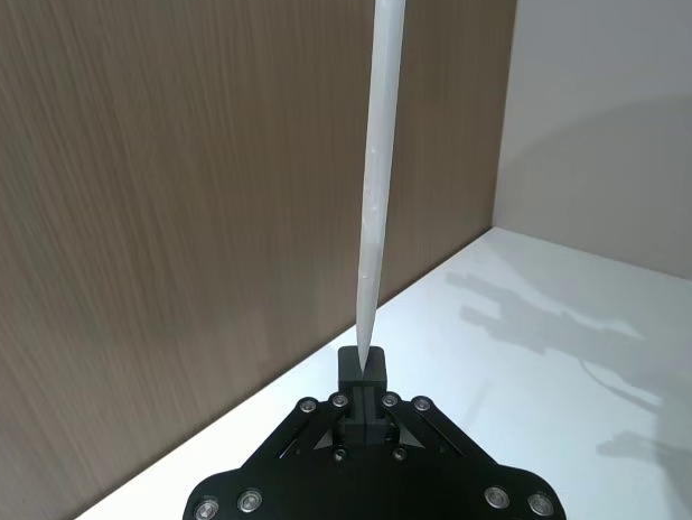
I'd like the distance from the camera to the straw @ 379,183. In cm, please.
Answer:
14.6
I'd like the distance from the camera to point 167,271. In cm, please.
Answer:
34.5
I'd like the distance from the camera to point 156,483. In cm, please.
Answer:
37.4
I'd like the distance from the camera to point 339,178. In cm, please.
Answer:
45.9
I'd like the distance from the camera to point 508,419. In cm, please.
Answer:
41.3
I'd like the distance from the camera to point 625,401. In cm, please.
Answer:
42.5
